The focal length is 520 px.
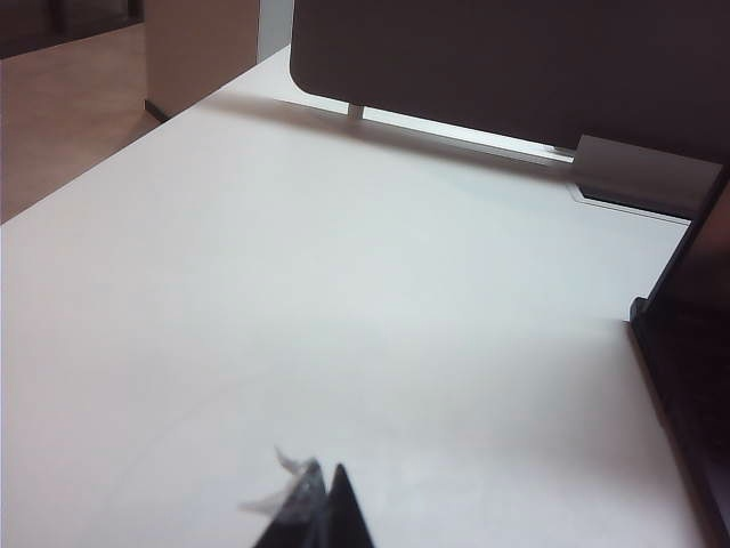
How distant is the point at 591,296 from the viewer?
0.46 metres

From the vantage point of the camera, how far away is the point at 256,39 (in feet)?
5.92

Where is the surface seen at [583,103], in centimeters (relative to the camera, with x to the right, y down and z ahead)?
(27.8, -22.9, 69.3)

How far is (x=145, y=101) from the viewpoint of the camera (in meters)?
2.51

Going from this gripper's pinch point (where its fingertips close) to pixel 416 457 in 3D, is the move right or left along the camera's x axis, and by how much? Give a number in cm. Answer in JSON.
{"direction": "right", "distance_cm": 3.2}

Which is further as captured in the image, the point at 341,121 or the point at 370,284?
the point at 341,121

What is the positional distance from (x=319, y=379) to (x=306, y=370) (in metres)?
0.01

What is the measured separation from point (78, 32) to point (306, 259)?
3.44m

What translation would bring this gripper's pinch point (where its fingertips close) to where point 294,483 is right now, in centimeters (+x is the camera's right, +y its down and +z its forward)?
(-3.0, 6.3, 15.8)

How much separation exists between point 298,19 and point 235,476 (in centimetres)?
62.0

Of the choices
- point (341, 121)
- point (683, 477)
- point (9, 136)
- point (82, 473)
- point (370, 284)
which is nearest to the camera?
point (82, 473)

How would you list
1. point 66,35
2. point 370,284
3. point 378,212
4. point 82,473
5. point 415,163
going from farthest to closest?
point 66,35, point 415,163, point 378,212, point 370,284, point 82,473

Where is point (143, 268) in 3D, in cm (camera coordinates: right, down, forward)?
(-16.7, -0.5, 37.5)

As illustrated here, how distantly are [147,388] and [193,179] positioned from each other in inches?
11.01

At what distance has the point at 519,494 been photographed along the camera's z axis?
0.27 meters

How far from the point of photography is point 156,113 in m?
2.42

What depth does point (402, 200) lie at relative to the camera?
55.8cm

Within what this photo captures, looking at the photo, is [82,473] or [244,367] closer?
[82,473]

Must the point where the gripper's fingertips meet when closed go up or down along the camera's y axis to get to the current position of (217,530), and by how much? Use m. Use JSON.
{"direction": "down", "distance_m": 0.073}

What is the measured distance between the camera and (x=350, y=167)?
0.61m

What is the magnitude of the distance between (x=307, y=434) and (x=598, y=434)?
177 mm

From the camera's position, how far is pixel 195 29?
201.7cm

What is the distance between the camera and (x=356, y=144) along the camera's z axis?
68.3 cm

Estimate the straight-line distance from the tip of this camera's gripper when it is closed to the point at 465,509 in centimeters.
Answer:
18.8

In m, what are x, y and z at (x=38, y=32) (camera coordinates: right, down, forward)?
(-1.835, -1.325, 2.818)

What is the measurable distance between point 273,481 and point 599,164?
2.114 feet
